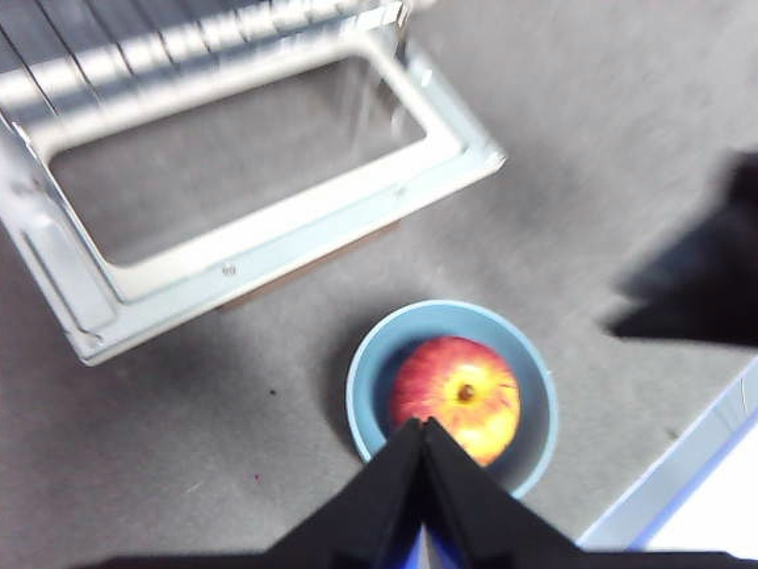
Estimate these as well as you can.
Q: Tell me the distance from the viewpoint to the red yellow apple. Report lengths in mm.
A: 321 millimeters
